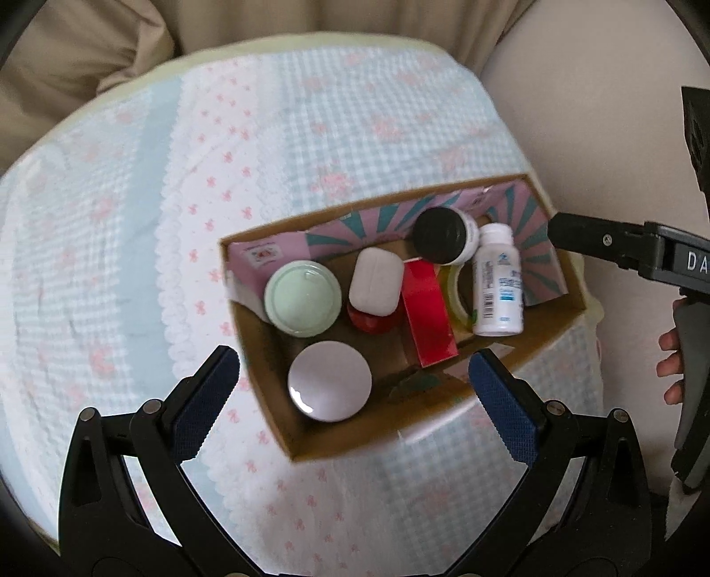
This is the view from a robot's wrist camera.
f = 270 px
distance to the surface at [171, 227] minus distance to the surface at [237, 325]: 10.8 cm
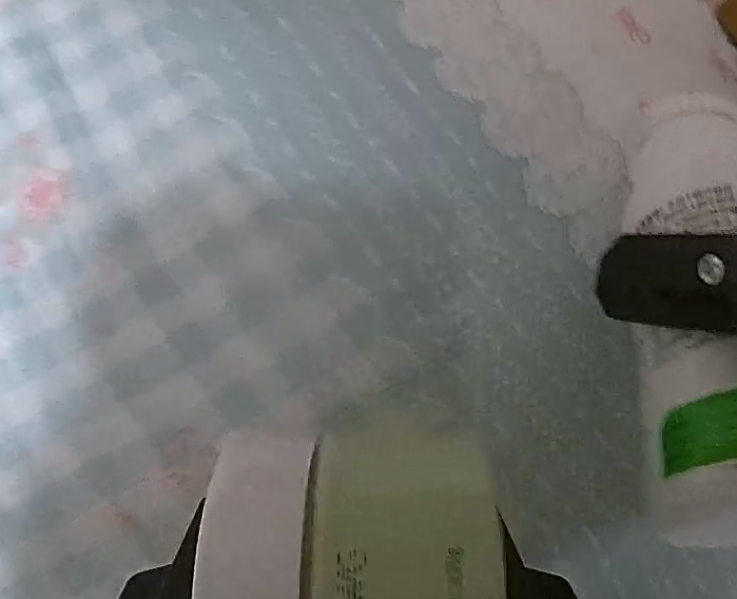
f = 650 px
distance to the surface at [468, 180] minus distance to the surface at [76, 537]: 4.5 cm
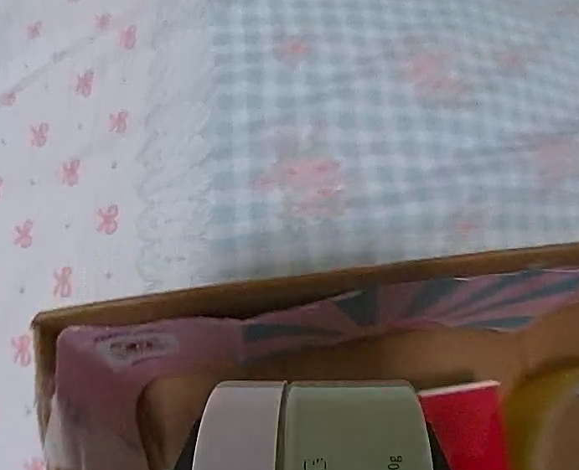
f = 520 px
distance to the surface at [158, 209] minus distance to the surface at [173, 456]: 5.7 cm
